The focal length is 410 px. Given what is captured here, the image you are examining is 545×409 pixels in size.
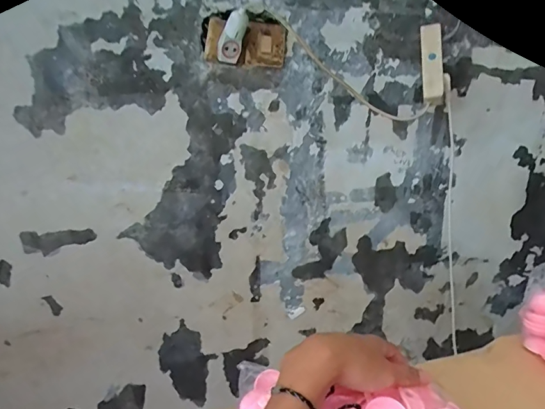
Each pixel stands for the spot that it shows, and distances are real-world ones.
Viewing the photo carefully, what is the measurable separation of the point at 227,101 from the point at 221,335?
0.557 metres

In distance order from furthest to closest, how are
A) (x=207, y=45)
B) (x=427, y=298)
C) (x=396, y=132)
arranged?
(x=427, y=298) > (x=396, y=132) > (x=207, y=45)

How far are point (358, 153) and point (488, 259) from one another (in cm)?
49.4

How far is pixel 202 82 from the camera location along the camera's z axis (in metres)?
0.867

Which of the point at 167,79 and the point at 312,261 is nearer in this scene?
the point at 167,79

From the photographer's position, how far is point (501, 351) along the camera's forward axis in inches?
21.05

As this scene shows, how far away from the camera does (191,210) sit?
2.979 feet

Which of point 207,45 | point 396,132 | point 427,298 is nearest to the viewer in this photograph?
point 207,45

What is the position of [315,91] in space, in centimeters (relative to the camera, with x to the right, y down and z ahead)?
(9.5, -25.3, 91.1)

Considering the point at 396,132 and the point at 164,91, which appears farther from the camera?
the point at 396,132

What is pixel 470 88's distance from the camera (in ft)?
3.245

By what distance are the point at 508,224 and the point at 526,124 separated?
0.263m

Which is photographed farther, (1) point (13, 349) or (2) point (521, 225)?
(2) point (521, 225)

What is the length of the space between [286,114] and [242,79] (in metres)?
0.121

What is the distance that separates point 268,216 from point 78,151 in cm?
42.7

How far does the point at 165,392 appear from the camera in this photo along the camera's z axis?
39.93 inches

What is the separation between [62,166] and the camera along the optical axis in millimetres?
842

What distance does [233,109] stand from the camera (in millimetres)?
887

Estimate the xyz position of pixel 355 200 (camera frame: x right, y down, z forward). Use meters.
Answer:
(0.199, -0.010, 0.983)

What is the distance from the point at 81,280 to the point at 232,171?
0.414 meters

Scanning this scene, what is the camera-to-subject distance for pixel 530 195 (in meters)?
1.100

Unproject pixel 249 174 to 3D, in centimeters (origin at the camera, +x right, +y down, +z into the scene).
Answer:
(-5.2, -6.8, 91.4)

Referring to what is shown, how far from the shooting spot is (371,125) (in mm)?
948
